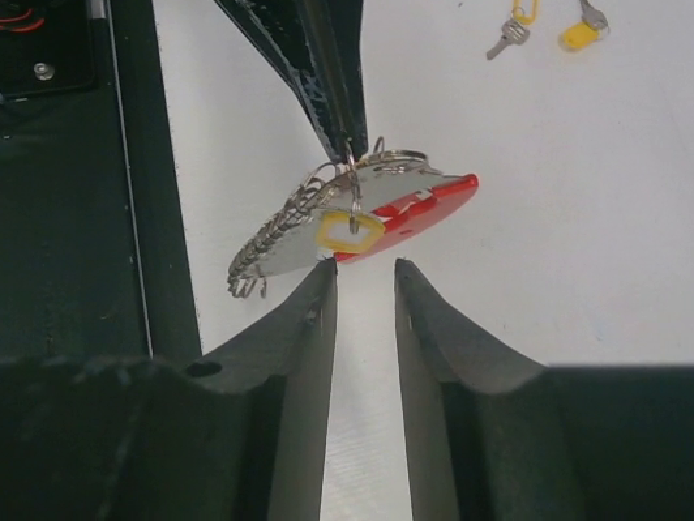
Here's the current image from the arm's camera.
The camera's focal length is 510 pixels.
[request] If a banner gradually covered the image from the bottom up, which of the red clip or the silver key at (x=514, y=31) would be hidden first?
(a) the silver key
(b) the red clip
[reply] b
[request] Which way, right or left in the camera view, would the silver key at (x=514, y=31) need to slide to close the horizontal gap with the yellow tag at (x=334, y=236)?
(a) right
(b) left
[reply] b
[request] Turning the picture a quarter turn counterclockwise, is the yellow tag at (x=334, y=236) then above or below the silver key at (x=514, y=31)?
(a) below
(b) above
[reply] a
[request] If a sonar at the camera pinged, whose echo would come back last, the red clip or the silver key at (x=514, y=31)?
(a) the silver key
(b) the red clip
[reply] a
